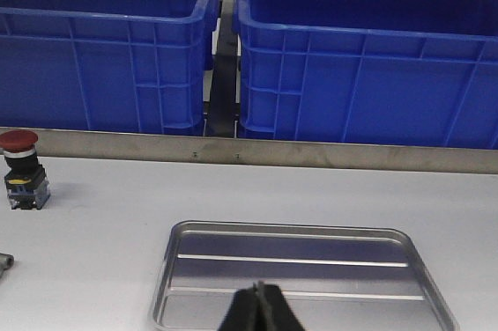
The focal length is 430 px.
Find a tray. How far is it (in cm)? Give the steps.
Pixel: (301, 280)
Opposite edges: (158, 277), (437, 288)
Apparent span = sqrt((437 - 158)^2 + (288 - 277)^2) = 279 px
Actual span: about 23.7 cm
Distance = focal length * actual span / apparent span = 430 * 23.7 / 279 = 36.5 cm
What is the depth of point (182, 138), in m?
0.561
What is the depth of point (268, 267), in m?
0.393
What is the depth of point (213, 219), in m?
0.461
